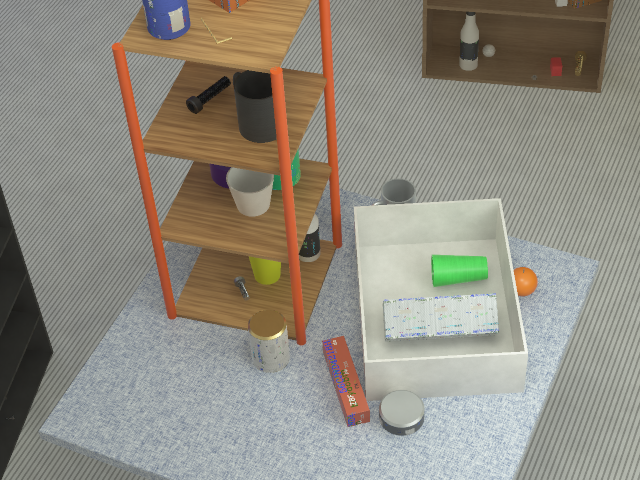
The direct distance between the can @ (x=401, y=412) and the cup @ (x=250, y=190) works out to 0.52 meters.
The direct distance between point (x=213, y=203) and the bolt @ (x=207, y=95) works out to 0.25 meters.
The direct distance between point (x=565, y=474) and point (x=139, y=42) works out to 1.74 meters.
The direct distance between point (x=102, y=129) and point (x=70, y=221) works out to 0.41 meters.
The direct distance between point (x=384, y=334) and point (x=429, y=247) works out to 0.26 meters.
